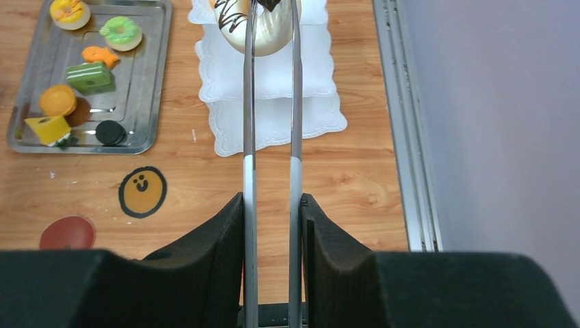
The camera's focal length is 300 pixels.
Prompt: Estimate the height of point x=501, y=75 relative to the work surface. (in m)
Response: 0.178 meters

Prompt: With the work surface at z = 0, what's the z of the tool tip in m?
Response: 0.373 meters

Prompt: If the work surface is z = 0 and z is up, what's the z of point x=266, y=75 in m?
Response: 0.136 meters

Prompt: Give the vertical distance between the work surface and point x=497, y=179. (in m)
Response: 0.124 meters

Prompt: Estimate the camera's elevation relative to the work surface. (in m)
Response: 0.522 meters

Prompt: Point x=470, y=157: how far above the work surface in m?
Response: 0.078 meters

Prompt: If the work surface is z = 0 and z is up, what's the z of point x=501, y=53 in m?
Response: 0.187 meters

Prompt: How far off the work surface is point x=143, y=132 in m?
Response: 0.000 meters

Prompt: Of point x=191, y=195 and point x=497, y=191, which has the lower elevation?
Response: point x=191, y=195

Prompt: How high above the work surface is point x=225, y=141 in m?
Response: 0.016 meters

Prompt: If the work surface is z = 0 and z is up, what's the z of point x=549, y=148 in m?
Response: 0.213 meters

